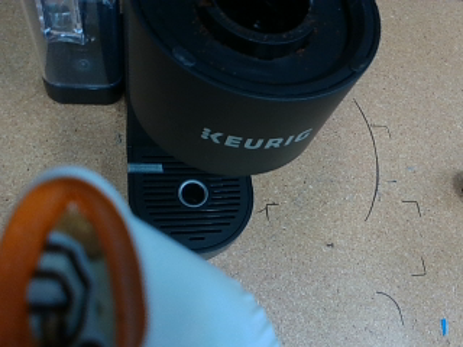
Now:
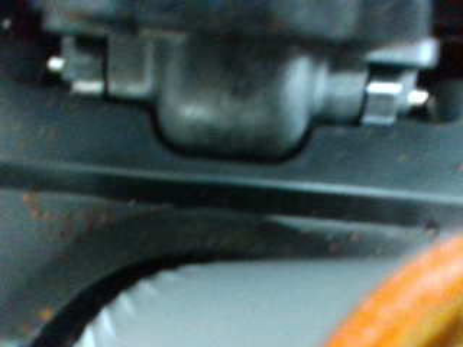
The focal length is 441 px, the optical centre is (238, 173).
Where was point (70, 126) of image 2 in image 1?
out of view
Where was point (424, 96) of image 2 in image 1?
out of view
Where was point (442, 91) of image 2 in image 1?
out of view
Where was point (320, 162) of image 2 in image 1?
out of view
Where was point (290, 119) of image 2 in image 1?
out of view
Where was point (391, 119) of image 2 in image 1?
out of view
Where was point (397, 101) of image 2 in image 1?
out of view
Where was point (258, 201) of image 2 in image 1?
out of view
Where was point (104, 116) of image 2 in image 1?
out of view
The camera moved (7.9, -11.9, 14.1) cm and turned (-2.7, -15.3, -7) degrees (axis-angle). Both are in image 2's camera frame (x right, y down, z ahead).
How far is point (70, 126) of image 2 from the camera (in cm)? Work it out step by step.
In image 1: out of view, so can't triangulate
Depth ≈ 6.4 cm
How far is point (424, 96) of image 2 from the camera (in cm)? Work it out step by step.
In image 1: out of view, so can't triangulate
Depth ≈ 6.8 cm
